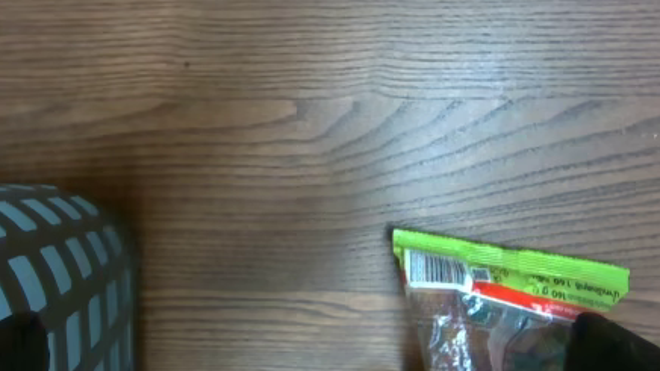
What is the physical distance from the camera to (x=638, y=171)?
12.33 inches

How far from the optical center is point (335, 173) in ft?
1.03

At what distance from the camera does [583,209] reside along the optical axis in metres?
0.32

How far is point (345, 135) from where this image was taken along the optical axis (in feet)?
1.02

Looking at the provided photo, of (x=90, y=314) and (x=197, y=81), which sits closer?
(x=90, y=314)

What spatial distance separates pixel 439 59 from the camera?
30.6 centimetres

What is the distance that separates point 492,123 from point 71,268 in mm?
248

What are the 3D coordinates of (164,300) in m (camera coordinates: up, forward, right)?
(-0.077, 0.326, -0.112)

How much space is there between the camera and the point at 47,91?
31.1 cm

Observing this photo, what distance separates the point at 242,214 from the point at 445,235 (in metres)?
0.13

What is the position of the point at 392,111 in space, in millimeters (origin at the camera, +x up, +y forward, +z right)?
(47, 310, 39)

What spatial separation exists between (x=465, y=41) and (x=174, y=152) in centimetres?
19.7

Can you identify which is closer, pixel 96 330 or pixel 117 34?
pixel 96 330

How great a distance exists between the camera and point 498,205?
316mm

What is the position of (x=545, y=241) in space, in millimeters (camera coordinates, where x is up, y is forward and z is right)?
(-35, 319, 135)

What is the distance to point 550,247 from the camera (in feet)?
1.05

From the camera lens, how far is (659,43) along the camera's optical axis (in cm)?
30.4

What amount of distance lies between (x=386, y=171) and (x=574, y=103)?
0.399ft

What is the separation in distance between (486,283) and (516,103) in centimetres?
11.3

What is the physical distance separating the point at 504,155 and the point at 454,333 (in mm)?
118
